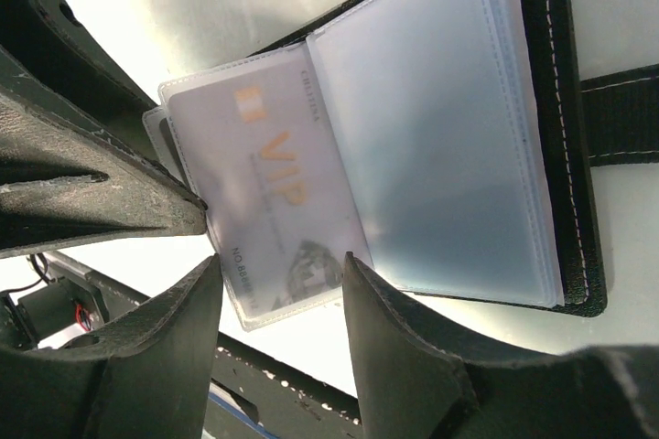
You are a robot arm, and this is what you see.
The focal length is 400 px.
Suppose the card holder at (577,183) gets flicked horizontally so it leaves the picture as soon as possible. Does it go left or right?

right

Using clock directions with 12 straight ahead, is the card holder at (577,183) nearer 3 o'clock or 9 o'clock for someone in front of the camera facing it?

9 o'clock

